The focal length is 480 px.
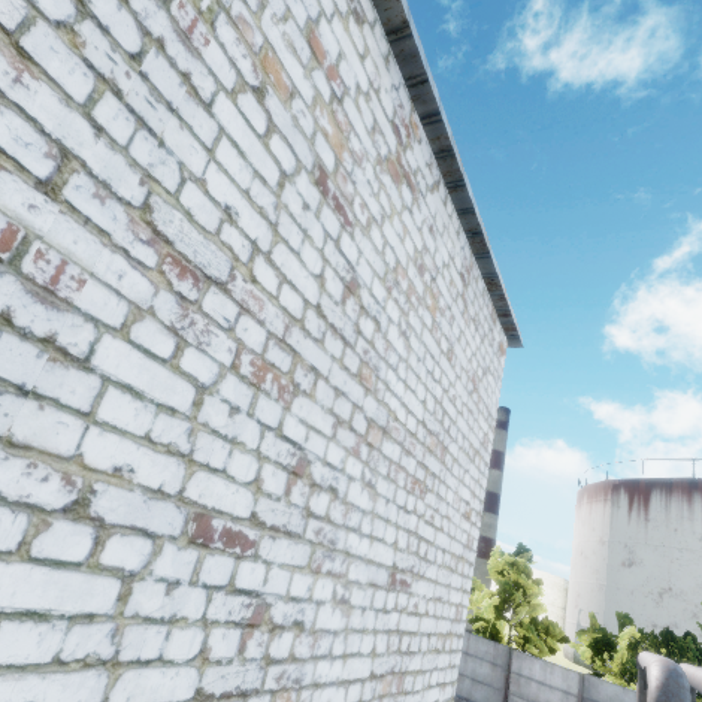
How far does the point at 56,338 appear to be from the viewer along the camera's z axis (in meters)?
2.41

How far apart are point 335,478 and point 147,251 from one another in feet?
9.92

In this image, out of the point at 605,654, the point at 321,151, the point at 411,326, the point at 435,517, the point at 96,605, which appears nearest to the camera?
the point at 96,605

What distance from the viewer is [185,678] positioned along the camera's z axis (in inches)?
127

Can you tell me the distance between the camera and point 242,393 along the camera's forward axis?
3687 millimetres

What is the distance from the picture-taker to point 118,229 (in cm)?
273

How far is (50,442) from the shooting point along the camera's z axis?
2385mm

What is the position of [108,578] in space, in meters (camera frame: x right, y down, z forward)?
(-1.45, 1.36, 2.69)

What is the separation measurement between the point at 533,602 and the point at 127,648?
29.0 metres

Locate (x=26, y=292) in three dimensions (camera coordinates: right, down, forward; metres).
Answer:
(-1.64, -0.30, 2.28)

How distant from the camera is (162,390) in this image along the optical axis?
9.89 feet

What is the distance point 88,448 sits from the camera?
2.58 meters

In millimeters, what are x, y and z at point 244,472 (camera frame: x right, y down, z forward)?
(-859, 972, 3716)

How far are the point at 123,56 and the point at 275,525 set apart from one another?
11.7 feet

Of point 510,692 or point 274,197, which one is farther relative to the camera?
point 510,692

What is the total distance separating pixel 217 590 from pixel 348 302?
300 centimetres

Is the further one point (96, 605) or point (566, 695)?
point (566, 695)

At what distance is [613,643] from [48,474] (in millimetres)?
28741

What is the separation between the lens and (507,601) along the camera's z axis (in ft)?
85.9

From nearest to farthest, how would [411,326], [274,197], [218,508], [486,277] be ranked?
[218,508]
[274,197]
[411,326]
[486,277]

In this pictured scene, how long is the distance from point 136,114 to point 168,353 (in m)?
1.47

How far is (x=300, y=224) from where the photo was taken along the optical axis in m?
4.33

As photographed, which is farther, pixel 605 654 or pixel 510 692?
pixel 605 654
